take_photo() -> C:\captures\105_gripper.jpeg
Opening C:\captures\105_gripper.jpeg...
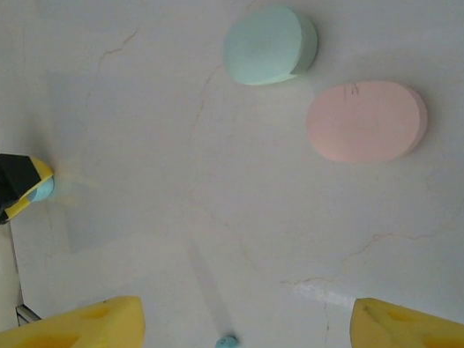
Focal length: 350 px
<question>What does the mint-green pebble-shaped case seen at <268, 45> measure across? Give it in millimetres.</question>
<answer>About 58 millimeters</answer>
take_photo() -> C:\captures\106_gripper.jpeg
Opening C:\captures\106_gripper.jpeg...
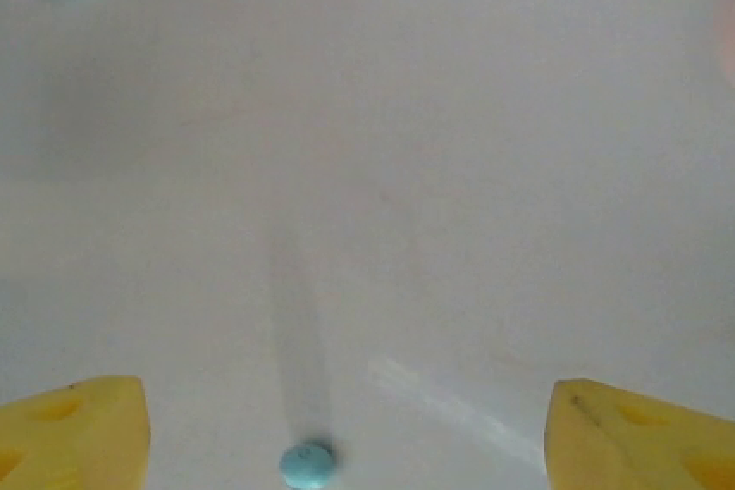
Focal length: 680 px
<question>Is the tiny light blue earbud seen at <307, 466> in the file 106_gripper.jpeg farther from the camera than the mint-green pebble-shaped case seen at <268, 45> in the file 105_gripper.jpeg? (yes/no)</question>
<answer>Yes</answer>
